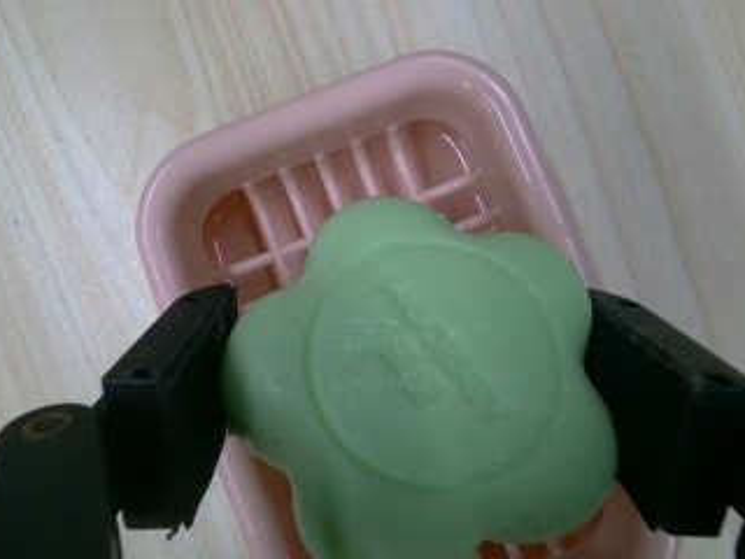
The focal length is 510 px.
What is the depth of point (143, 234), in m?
0.106
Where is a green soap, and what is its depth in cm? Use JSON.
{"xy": [410, 394], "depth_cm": 6.5}
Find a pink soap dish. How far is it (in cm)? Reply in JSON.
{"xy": [343, 157], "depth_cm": 12.1}
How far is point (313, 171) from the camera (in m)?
0.120
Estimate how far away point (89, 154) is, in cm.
14.0
